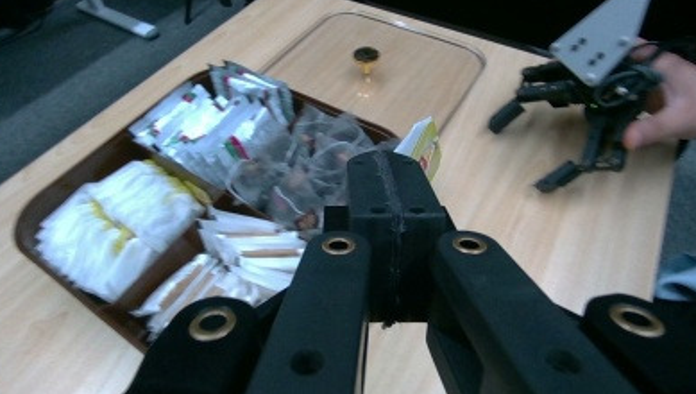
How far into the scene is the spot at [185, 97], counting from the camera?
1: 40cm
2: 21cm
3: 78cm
1
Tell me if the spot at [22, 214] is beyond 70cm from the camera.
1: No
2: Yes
1
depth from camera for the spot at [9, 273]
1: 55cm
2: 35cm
2
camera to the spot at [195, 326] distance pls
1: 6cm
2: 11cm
1
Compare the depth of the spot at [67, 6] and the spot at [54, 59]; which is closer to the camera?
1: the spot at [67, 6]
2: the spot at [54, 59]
2
